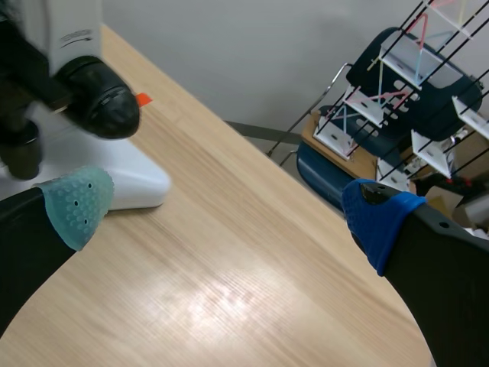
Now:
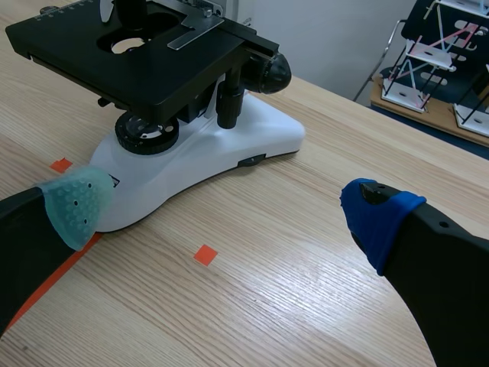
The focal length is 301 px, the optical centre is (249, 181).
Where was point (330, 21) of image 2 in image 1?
[282, 43]
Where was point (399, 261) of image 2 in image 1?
on the gripper
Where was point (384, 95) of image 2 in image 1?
[316, 134]
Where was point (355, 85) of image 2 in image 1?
[297, 112]
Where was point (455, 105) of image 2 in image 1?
[379, 160]
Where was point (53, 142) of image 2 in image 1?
out of view
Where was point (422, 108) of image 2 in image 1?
[347, 156]
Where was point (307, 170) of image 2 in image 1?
[163, 233]
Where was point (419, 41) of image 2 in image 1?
[359, 90]
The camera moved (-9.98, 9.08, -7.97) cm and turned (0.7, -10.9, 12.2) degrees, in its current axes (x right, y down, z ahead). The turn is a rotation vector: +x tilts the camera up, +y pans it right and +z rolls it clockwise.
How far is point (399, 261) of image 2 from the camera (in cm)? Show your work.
Same point in image 1: it moves with the camera, so can't triangulate
Estimated depth ~ 9.1 cm
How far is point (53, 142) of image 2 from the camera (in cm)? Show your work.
Same point in image 1: out of view, so can't triangulate
Estimated depth ~ 38.9 cm
